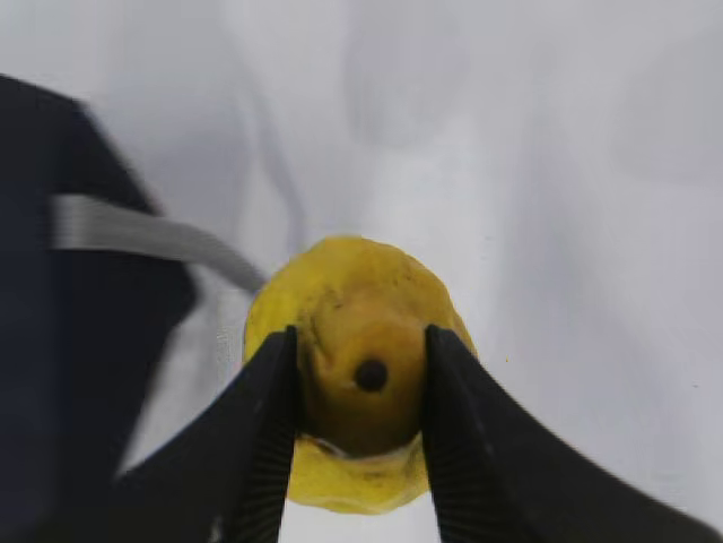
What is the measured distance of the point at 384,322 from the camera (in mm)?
107

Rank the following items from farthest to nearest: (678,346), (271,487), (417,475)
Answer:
(678,346) → (417,475) → (271,487)

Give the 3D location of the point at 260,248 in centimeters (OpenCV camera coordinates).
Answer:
(-6.6, -0.2, 35.0)

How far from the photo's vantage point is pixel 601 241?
0.330 m

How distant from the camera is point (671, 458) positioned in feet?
1.026

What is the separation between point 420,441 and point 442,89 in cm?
27.8

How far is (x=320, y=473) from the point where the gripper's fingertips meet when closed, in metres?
0.025

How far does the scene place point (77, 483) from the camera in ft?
0.705

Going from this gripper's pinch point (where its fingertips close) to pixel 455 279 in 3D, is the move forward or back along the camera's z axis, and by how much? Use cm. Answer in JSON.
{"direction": "forward", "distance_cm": 21.5}

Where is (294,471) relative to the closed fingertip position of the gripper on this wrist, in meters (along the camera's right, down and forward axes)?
(-0.014, 0.024, 0.003)

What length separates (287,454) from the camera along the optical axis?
0.102 meters

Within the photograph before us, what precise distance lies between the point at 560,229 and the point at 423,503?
18.0 cm

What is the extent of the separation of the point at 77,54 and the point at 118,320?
0.227 m

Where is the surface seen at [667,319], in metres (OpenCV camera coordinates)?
(0.174, 0.039, 0.322)

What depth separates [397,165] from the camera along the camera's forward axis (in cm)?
34.9

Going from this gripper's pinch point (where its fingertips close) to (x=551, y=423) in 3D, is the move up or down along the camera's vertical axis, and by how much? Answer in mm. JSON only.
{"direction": "down", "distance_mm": 74}

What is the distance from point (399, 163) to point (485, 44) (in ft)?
0.307

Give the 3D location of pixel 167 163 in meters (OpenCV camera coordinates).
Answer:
(-0.128, -0.057, 0.362)

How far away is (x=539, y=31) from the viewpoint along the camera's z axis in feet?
1.155

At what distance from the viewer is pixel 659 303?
12.72 inches

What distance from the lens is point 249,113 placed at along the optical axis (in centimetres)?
36.2

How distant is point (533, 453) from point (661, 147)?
1.031ft

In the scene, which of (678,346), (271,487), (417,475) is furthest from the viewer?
(678,346)

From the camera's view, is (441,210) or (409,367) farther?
(441,210)

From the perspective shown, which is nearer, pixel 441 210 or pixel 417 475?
pixel 417 475

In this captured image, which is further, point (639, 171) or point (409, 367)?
point (639, 171)

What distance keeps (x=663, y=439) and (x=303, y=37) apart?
0.326 m
